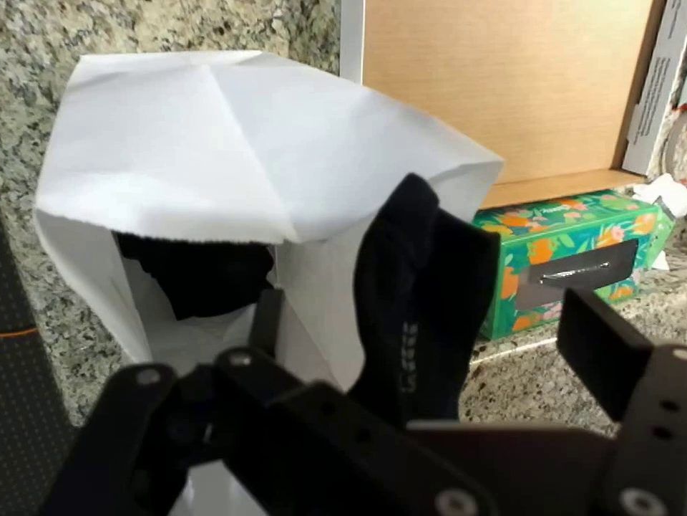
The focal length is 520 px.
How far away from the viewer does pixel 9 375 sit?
1.31m

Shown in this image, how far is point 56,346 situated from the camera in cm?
47.4

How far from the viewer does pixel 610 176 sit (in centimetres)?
66.5

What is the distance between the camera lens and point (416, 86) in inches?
20.63

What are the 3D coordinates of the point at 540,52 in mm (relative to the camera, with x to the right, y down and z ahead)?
(211, -220, 569)

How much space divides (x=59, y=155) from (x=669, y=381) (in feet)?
0.53

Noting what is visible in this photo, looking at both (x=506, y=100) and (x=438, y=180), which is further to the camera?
(x=506, y=100)

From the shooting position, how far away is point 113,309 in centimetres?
14.3

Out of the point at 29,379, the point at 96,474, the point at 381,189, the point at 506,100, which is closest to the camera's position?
the point at 96,474

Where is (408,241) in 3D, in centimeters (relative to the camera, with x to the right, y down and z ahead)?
(1.8, -0.4, 14.5)

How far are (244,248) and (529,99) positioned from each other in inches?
14.20

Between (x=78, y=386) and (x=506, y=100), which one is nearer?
(x=78, y=386)

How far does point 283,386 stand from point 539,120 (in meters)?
0.58

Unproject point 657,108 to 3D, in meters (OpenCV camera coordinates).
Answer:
(0.377, -0.180, 0.643)

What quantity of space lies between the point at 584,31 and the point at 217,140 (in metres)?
0.54

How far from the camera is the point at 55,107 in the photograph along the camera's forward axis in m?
0.41

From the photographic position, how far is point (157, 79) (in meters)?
0.26

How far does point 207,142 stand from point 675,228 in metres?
0.81

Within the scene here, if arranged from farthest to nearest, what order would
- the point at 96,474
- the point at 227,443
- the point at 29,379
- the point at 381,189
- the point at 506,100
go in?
the point at 29,379 → the point at 506,100 → the point at 381,189 → the point at 227,443 → the point at 96,474

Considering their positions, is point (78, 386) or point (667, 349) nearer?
point (667, 349)

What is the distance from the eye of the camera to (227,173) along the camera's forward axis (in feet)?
0.54

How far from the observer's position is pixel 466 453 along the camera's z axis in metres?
0.09

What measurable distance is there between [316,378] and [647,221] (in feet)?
1.45
